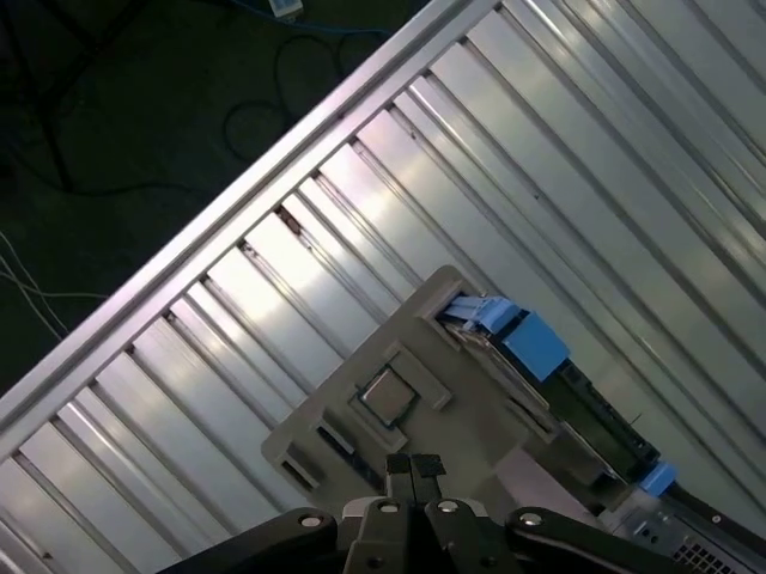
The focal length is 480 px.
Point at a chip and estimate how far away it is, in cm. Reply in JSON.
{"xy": [387, 392], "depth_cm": 35.9}
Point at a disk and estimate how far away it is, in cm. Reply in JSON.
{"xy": [527, 341], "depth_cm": 21.8}
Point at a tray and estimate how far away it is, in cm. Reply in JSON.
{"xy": [468, 420], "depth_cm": 36.9}
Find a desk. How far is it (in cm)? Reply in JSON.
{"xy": [539, 156], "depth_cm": 38.0}
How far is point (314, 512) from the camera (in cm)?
11.0
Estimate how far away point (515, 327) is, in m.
0.220
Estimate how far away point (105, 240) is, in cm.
116.8
